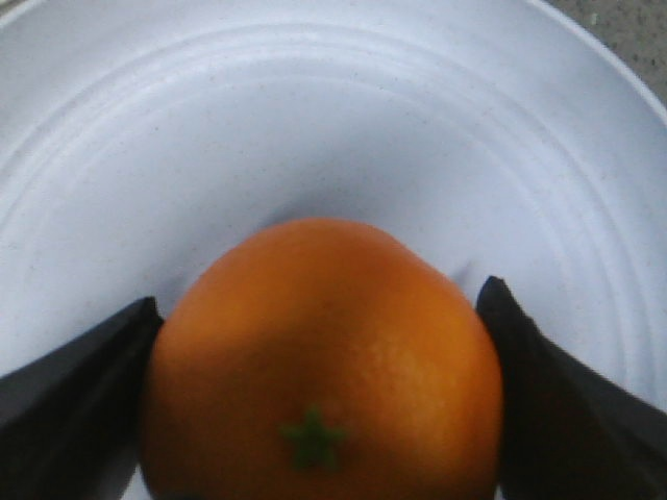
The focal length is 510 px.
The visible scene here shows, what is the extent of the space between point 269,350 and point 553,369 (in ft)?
0.151

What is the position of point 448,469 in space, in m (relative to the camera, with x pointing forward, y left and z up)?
(0.080, -0.018, -0.038)

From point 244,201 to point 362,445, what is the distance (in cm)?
9.6

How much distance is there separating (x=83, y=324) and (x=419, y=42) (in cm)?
12.9

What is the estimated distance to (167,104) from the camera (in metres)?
0.160

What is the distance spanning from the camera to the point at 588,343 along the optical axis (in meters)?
0.149

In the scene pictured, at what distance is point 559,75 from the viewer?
14.8 centimetres

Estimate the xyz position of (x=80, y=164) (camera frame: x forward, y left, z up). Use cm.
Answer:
(15.5, 7.6, 1.9)

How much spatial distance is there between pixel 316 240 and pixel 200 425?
0.036 m

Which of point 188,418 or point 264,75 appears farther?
point 264,75

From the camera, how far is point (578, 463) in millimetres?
75

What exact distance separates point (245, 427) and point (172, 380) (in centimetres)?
1.7

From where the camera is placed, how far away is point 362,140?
0.541 ft

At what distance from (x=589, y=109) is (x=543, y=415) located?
0.320 feet

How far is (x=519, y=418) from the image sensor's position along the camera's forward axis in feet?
0.302

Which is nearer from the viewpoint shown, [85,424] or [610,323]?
[85,424]

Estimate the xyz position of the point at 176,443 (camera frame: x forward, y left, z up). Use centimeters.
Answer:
(8.3, 2.6, -3.5)

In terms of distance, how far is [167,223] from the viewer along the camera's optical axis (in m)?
0.155

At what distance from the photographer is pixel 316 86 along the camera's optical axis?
16.5cm

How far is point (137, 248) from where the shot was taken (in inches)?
6.00
